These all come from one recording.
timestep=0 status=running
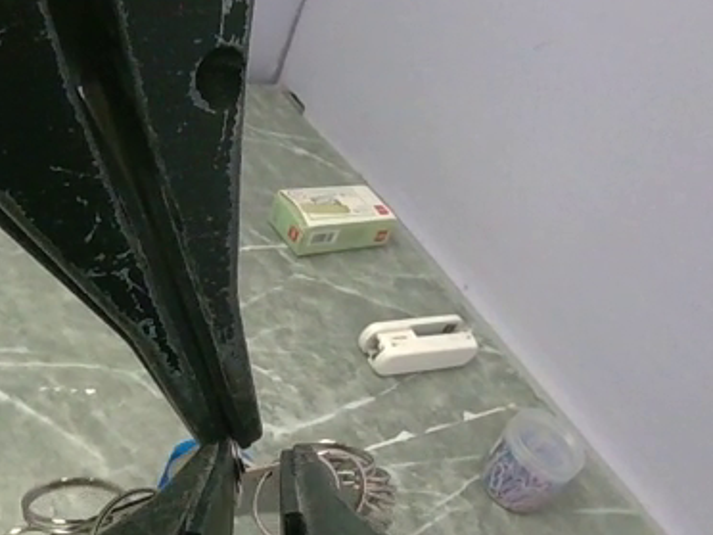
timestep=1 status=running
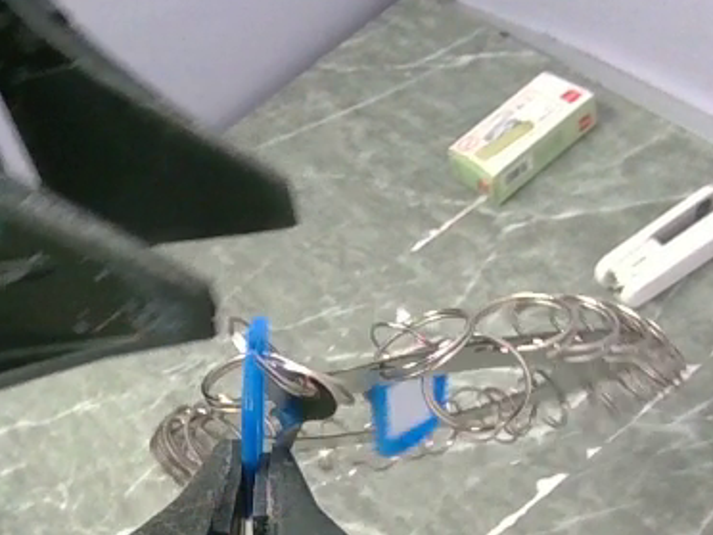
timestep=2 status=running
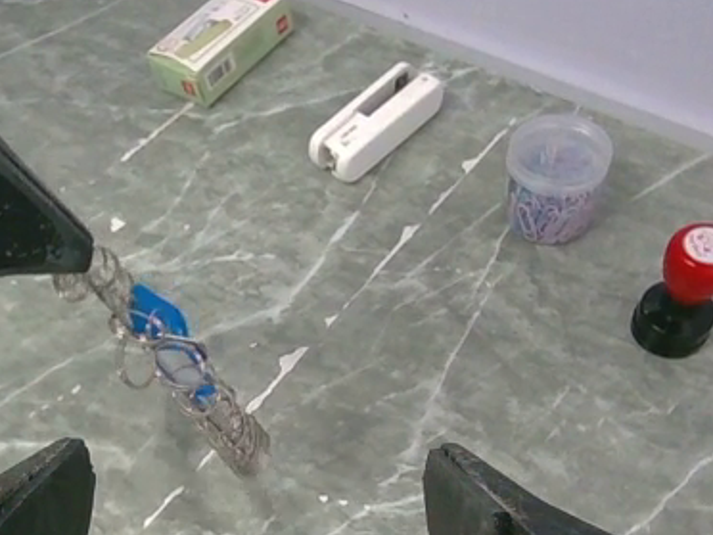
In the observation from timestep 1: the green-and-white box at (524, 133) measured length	12.0 cm.
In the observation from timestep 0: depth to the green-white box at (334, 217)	69.0 cm.
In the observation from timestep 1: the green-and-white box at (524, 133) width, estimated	6.5 cm.
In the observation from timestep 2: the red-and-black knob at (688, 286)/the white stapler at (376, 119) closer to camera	The red-and-black knob.
